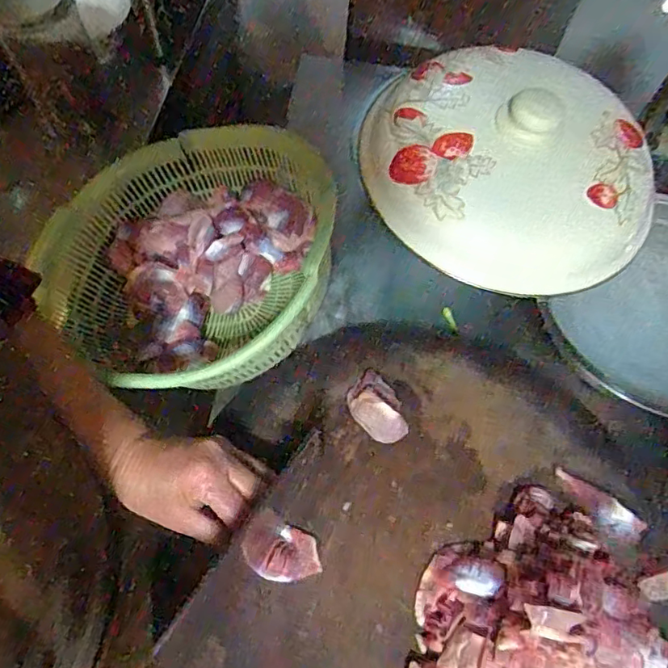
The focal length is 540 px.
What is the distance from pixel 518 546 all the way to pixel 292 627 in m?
0.175

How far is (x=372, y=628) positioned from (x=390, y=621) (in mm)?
14

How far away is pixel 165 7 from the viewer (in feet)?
2.000

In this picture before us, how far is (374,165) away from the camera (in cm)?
49.0

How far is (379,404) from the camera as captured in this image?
42.6cm

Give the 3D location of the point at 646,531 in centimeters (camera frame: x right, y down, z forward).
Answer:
(23.8, 15.0, 42.0)

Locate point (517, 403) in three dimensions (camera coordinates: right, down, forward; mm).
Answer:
(155, 59, 466)

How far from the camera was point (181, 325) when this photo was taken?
19.53 inches

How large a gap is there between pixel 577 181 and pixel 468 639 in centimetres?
37.0

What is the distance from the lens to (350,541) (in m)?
0.411

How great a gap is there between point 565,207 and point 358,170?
0.593 ft

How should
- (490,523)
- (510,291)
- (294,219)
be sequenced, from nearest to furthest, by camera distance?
1. (490,523)
2. (510,291)
3. (294,219)

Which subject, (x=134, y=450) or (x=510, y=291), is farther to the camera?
(x=510, y=291)

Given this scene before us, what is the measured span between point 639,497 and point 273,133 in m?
0.449

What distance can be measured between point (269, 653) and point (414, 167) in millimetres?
396

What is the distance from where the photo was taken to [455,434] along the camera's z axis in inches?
17.85

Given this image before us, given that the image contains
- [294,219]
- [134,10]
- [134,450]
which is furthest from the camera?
[134,10]

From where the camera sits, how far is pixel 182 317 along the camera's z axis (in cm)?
49.8

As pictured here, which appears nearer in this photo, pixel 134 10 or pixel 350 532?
pixel 350 532

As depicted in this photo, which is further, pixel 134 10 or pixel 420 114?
pixel 134 10

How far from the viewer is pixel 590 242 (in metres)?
0.475

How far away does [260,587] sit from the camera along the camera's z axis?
388 millimetres

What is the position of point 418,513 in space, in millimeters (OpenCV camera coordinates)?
(66, 141, 425)
